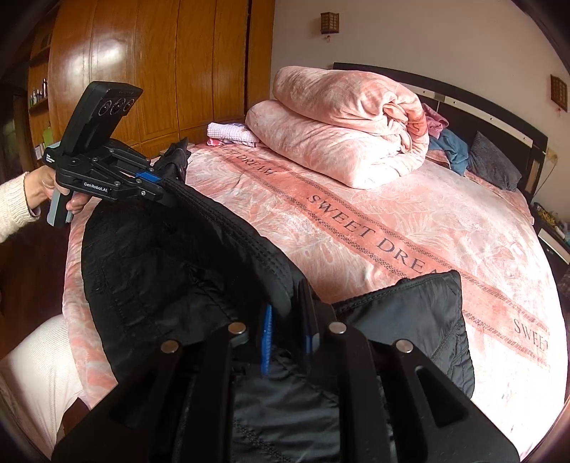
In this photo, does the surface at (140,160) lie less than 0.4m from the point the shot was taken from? yep
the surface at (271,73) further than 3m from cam nope
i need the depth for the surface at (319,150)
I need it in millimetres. 626mm
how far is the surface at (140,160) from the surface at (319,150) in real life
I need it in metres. 0.523m
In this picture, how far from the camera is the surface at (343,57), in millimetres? 1456mm
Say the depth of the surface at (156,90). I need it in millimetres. 1304mm
